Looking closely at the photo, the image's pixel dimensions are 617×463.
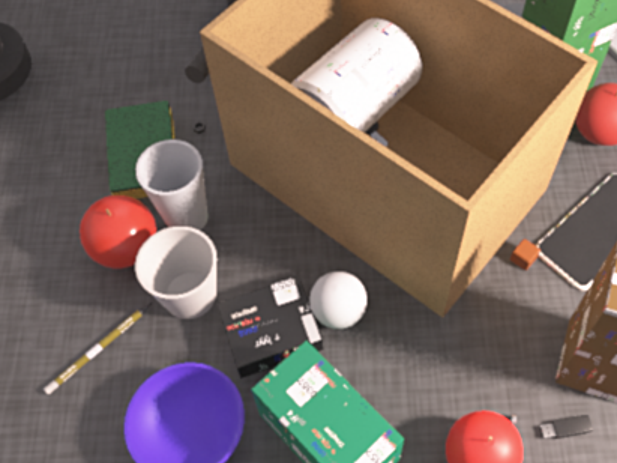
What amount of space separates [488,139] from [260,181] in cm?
26.0

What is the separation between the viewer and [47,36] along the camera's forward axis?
41.02 inches

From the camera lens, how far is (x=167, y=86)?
99.6cm

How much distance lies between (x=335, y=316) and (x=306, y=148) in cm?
16.6

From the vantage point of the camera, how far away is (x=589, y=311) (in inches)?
28.07

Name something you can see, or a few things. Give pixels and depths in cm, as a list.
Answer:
- cup [173, 175]: 87.3 cm

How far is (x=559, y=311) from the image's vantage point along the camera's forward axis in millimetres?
833

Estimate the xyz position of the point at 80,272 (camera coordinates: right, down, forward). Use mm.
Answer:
(-241, 44, 880)

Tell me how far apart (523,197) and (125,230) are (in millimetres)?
402

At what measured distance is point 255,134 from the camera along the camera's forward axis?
2.710ft

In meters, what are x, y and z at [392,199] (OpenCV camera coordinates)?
(0.075, -0.029, 0.720)

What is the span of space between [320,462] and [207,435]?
0.14 meters

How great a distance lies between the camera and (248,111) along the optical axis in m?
0.80

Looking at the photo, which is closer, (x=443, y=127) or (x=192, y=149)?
(x=192, y=149)

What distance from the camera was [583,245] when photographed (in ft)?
2.82

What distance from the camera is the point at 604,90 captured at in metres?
0.89
